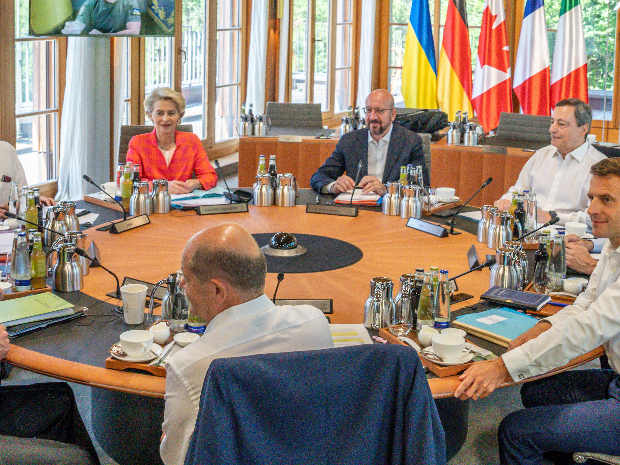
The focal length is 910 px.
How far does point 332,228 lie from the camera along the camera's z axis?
4.21m

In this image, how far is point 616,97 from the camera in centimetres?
978

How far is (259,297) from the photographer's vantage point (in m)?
2.15

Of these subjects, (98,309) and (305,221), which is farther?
(305,221)

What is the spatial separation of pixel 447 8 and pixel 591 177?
658 centimetres

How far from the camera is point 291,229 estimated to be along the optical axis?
165 inches

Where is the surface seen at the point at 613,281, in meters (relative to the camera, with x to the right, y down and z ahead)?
(0.92, 0.15, 2.84)

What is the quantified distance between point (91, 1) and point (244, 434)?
5.43 meters

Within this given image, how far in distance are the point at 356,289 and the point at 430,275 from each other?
475mm

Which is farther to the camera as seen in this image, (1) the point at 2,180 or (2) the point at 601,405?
(1) the point at 2,180

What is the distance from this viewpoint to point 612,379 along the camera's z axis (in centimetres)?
296

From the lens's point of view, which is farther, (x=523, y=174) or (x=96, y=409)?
(x=523, y=174)

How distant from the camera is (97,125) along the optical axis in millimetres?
7226

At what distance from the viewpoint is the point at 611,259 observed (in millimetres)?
2876

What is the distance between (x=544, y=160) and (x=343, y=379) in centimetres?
360

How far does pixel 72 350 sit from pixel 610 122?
837 centimetres

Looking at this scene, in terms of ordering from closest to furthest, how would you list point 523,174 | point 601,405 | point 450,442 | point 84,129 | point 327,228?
point 601,405, point 450,442, point 327,228, point 523,174, point 84,129

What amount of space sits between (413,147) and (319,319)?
3.29 m

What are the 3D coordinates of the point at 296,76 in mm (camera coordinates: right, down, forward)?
(-150, -1658, 9633)

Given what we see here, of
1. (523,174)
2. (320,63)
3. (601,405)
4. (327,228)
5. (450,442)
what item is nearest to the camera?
(601,405)

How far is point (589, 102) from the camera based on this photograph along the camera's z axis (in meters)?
9.78

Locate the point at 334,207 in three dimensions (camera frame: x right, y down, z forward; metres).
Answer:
(0.12, -0.13, 4.57)

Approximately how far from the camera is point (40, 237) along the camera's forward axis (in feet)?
10.8
